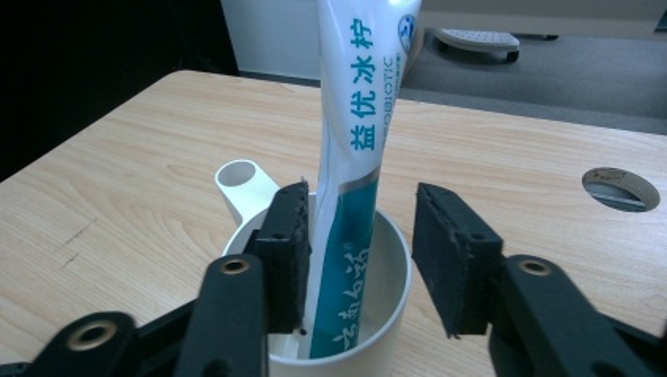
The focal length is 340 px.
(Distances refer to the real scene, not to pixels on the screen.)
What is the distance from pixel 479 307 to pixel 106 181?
1.215 ft

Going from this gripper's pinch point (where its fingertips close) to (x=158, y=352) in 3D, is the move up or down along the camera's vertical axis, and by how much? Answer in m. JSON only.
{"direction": "down", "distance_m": 0.023}

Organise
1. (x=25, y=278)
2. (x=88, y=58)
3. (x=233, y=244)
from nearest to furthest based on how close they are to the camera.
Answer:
1. (x=233, y=244)
2. (x=25, y=278)
3. (x=88, y=58)

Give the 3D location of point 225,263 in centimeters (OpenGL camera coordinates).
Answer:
(-2.2, -1.5, -6.9)

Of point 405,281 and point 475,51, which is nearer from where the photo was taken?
point 405,281

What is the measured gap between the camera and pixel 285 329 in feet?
0.252

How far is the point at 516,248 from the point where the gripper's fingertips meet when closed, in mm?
180

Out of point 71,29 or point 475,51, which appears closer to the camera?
point 71,29

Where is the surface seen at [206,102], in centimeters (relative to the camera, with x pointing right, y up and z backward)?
(-16.0, 10.9, -43.4)

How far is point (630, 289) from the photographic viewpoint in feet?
0.694

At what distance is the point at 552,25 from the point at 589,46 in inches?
35.45

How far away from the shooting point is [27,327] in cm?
23.2

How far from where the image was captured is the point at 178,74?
0.506 metres

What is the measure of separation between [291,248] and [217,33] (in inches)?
59.47

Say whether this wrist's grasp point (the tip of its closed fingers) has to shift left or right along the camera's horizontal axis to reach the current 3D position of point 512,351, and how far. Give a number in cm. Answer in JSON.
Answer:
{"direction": "right", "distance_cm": 2.6}

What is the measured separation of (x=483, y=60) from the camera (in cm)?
175.6

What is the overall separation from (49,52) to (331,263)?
54.82 inches

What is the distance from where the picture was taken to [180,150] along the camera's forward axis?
0.364 m

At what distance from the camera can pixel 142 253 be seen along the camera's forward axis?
0.876 feet

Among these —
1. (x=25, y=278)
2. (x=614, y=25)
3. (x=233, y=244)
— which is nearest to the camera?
(x=233, y=244)

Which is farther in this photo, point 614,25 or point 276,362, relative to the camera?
point 614,25

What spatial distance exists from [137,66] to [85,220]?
46.89 inches

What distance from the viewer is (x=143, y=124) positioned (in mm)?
410

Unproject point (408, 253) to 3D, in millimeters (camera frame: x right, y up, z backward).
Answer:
(26, -22, -116)

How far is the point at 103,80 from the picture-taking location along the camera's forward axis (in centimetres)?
120.9

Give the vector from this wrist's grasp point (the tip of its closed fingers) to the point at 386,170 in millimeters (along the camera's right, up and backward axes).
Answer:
(40, 23, -200)

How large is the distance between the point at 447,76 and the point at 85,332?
5.957 ft
